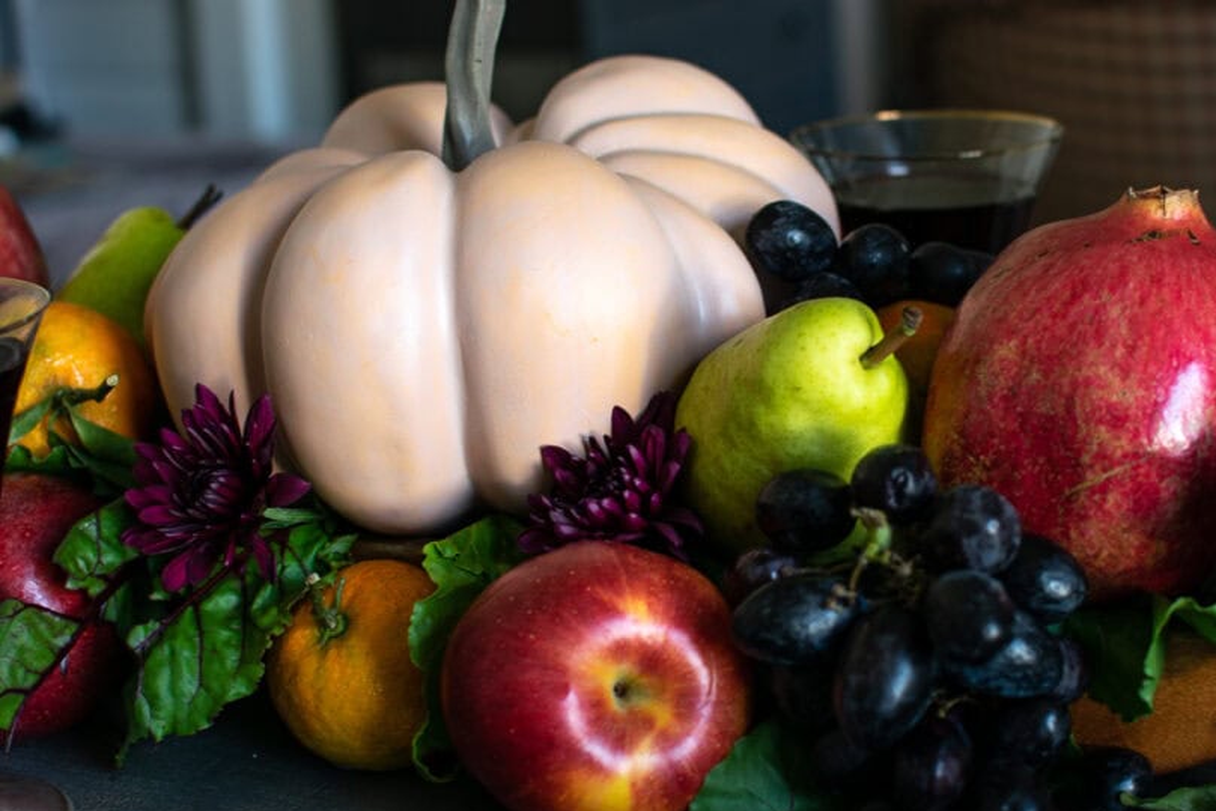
Going by depth from the camera, is the dark purple grape seen at column 884, row 679 the nearer one relative to the cream colored pumpkin seen at column 474, row 283? (Y/N) Y.
Going by depth from the camera, is the point at column 554, row 422 the nearer one relative to the bunch of dark grapes seen at column 927, row 667? (Y/N) N.
Is the green pear seen at column 786, row 408 less than 40 centimetres away from where the picture was taken? (Y/N) N.
Is the point at column 694, row 432 in excess of 100 centimetres from the lens? (Y/N) N.
